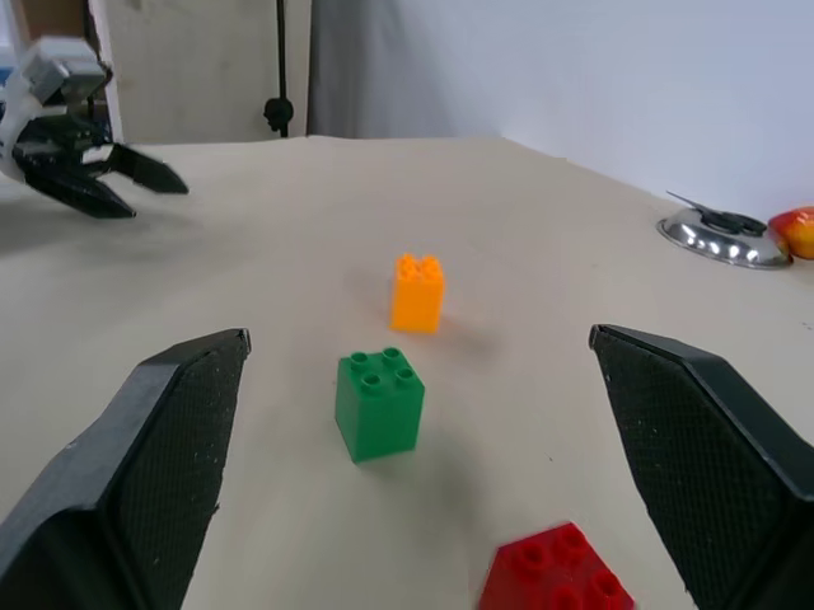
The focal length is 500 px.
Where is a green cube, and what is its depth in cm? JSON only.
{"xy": [379, 404], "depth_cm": 21.7}
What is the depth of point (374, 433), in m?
0.23
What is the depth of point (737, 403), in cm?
6.7
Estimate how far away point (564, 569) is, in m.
0.16
